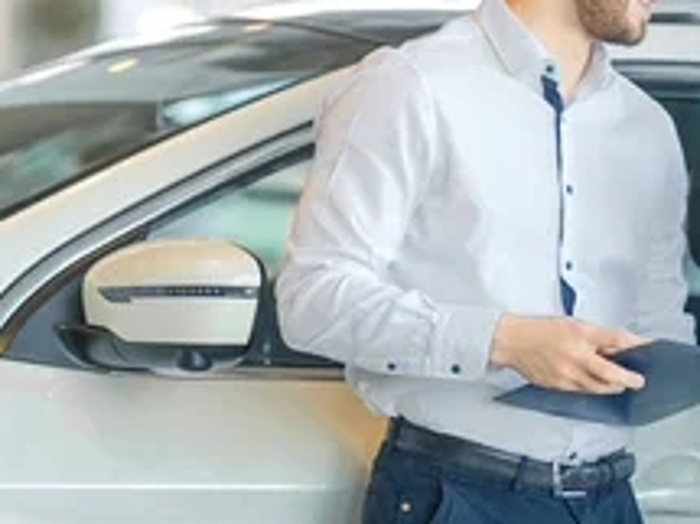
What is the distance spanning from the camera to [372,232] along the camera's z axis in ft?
9.88

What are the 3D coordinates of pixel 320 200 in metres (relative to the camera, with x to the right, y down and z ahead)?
(-0.03, -0.07, 3.03)

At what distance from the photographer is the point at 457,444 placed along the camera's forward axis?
10.1ft

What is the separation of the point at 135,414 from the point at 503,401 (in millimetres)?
472

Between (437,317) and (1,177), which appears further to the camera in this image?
(1,177)

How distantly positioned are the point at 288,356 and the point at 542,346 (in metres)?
0.52

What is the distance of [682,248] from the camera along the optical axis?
3.29m

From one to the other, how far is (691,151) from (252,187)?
592mm

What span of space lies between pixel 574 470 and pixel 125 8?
55.6 ft

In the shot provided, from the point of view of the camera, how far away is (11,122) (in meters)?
3.84

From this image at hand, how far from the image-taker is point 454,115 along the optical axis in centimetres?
307

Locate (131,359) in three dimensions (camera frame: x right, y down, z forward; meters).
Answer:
(-0.26, 0.12, 3.14)

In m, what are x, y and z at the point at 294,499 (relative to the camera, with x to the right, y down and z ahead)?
(-0.07, 0.29, 3.21)

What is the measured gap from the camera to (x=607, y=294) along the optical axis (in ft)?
10.4

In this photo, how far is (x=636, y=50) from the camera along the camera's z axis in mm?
3460

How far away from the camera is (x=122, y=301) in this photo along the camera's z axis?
3071 mm

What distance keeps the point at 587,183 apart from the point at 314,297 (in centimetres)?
40

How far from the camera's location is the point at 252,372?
3295 mm

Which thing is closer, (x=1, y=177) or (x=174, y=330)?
(x=174, y=330)

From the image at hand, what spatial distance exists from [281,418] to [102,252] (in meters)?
0.30
